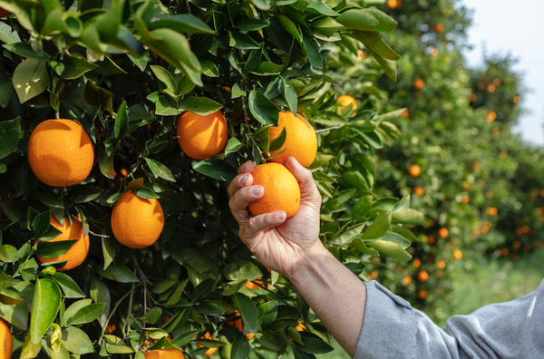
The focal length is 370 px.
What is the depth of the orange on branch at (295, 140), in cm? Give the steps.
Edge pixels: (284, 112), (284, 164)
Physical size ≈ 11.0 cm
Size in the image = 164 - 112 = 52 px
Distance from the camera = focal length × physical size / size in the image = 370 × 11.0 / 52 = 78.3 cm
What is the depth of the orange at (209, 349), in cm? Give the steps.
Edge pixels: (200, 337), (214, 353)
Physical size ≈ 6.2 cm
Size in the image = √((214 - 200)² + (353 - 337)²) = 21 px
Distance from the camera = focal length × physical size / size in the image = 370 × 6.2 / 21 = 109.2 cm
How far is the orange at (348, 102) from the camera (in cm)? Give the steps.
Edge pixels: (337, 102), (356, 102)
Physical size ≈ 6.6 cm
Size in the image = 356 - 337 = 19 px
Distance from the camera = focal length × physical size / size in the image = 370 × 6.6 / 19 = 128.5 cm
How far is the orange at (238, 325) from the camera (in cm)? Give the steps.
Edge pixels: (231, 316), (249, 339)
Physical size ≈ 7.8 cm
Size in the image = √((249 - 231)² + (339 - 316)²) = 29 px
Distance from the camera = focal length × physical size / size in the image = 370 × 7.8 / 29 = 99.5 cm
